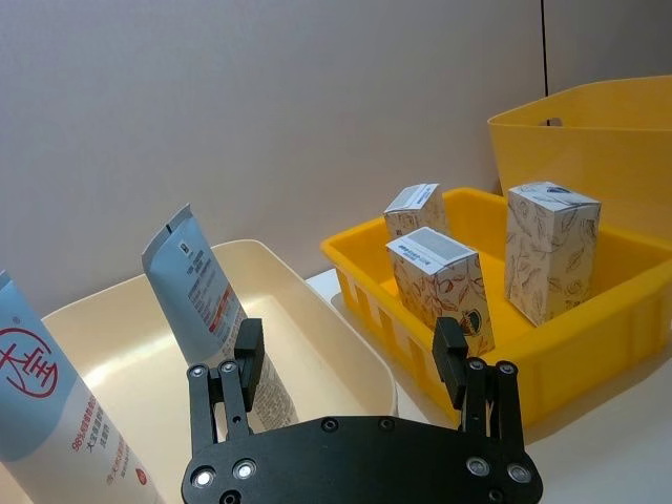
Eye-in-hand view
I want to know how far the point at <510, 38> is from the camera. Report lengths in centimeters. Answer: Close to 51.7 centimeters.
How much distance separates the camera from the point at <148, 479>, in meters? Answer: The point at <148, 479> sits about 0.244 meters away.
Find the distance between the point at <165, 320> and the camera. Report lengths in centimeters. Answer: Depth: 45.5 centimeters.
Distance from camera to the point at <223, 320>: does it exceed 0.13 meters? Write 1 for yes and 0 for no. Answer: 1
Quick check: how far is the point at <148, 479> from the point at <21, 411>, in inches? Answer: It's about 3.7 inches.
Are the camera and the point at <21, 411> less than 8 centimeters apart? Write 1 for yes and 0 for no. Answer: 0
